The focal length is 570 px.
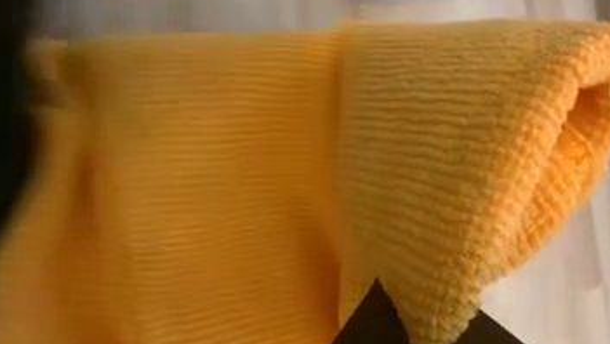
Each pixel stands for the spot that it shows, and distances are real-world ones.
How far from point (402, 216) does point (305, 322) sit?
0.205ft

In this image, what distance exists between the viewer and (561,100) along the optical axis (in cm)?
8.0

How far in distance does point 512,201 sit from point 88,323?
0.105 metres

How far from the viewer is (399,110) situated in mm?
98

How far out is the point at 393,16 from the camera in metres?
0.211

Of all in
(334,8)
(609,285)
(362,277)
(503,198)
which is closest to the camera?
(503,198)

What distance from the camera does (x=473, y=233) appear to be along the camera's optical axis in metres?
0.077

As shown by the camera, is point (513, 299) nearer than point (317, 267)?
No

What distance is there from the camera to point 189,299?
138mm

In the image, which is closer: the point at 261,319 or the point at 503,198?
the point at 503,198

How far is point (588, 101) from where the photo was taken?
102 mm

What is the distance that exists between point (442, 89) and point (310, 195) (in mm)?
56

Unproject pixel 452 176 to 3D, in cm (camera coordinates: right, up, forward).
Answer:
(2.2, -0.1, 8.2)

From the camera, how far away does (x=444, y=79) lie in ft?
0.301

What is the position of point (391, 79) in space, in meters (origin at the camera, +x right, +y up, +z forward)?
(0.016, 0.017, 0.104)

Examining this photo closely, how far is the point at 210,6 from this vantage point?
7.08 inches
